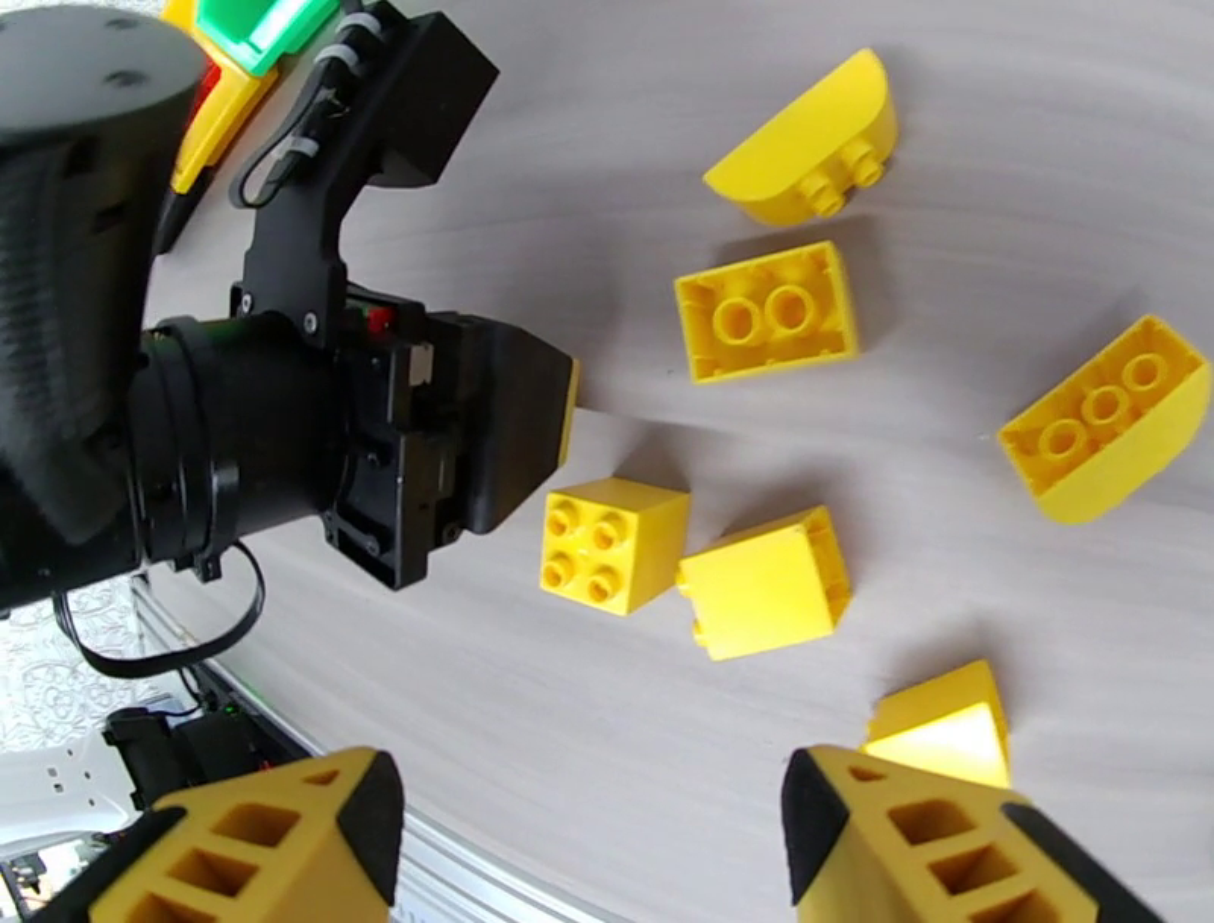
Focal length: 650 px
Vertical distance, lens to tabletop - 194 mm.
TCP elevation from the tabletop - 121 mm.
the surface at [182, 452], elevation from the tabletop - 142 mm.
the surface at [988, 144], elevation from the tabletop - 0 mm.
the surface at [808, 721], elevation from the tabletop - 0 mm.
